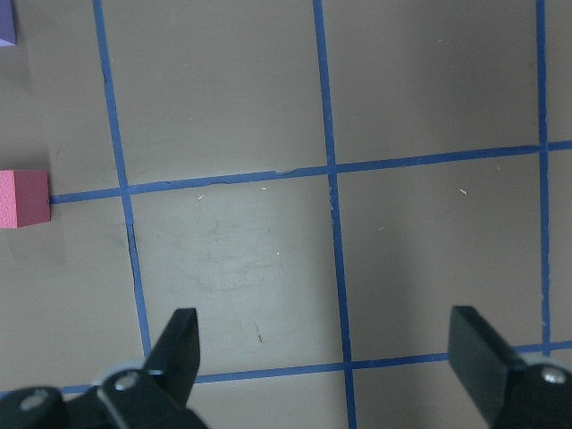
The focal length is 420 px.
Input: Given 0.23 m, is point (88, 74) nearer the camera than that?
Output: No.
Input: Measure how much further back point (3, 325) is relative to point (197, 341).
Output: 0.358 m.
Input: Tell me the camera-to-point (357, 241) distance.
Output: 0.487 m.
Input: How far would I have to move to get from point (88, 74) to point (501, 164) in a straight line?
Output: 0.476 m.
